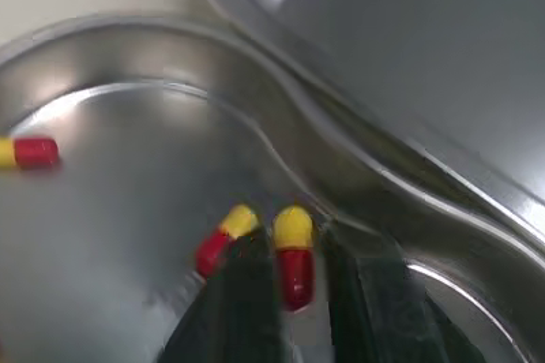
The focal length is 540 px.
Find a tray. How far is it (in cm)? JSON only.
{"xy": [176, 123], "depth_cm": 15.8}
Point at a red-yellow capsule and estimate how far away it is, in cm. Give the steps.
Position in the image: (294, 227)
Edges: (292, 206), (295, 310)
Size in pixels = sqrt((295 - 292)^2 + (310 - 206)^2) = 104 px
Actual size ≈ 2.2 cm
Depth = focal length * actual size / size in pixels = 540 * 2.2 / 104 = 11.4 cm
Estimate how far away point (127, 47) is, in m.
0.15
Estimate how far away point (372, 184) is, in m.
0.14
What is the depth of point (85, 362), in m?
0.12
